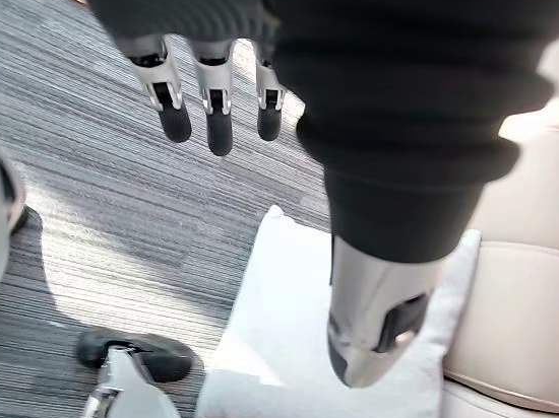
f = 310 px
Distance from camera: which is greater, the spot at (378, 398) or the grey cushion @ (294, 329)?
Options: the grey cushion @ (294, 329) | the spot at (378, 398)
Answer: the grey cushion @ (294, 329)
